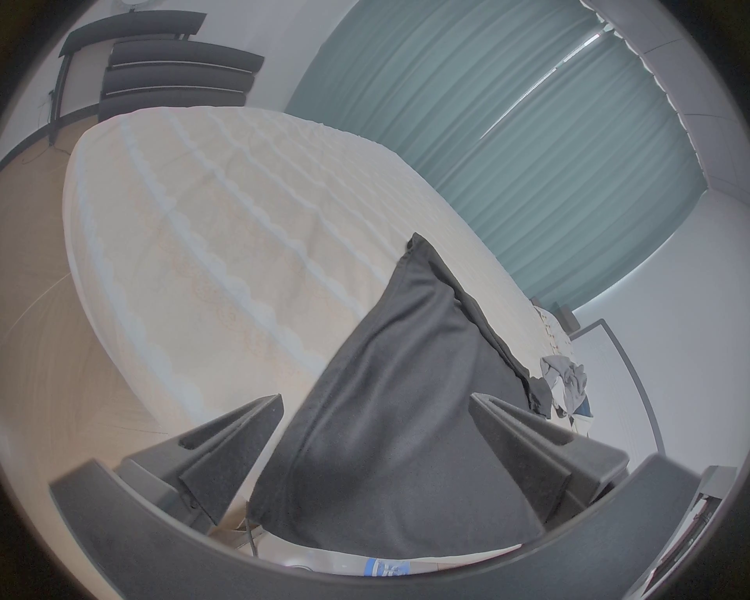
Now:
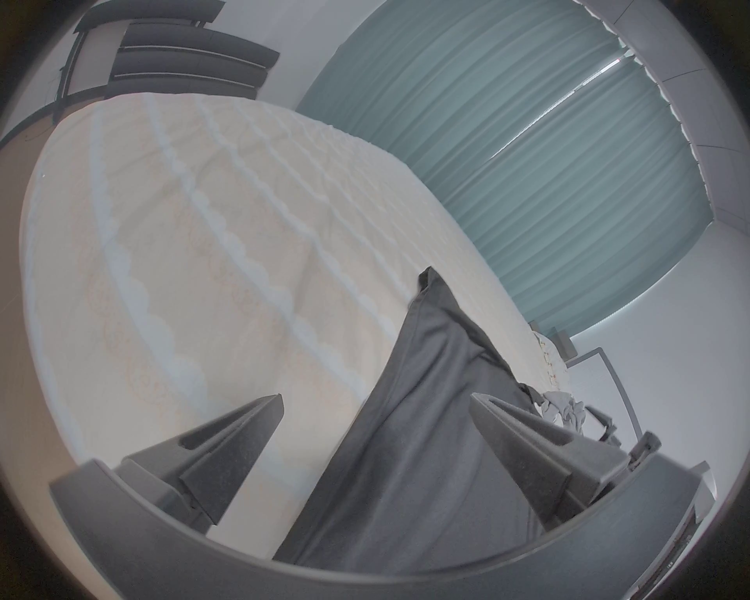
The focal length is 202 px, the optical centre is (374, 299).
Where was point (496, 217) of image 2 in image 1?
[489, 197]
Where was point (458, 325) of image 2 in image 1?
[445, 282]
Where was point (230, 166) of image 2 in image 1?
[247, 163]
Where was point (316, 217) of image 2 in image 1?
[317, 198]
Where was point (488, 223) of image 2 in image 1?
[482, 203]
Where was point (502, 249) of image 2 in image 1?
[497, 228]
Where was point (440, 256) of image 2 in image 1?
[430, 231]
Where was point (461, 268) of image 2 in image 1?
[452, 241]
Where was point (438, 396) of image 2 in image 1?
[425, 327]
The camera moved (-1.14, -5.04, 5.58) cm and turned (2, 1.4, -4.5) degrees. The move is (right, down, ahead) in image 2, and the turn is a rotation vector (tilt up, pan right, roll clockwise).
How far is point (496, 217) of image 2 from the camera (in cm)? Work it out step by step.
Same point in image 1: (489, 197)
Lens distortion: too large to triangulate
Estimated depth: about 128.6 cm
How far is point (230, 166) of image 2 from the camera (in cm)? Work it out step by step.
Same point in image 1: (247, 163)
Lens distortion: too large to triangulate
Estimated depth: about 16.3 cm
